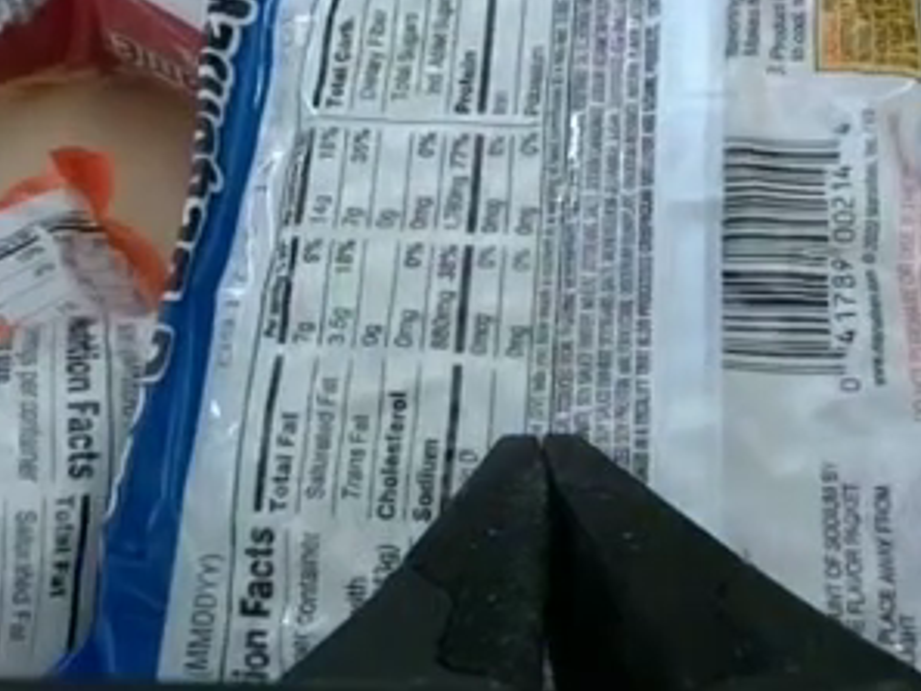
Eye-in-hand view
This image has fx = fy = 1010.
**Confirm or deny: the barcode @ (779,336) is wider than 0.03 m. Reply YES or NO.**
NO.

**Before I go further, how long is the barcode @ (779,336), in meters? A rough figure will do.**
About 0.03 m.

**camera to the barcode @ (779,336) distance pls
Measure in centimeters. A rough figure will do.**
About 13 cm.

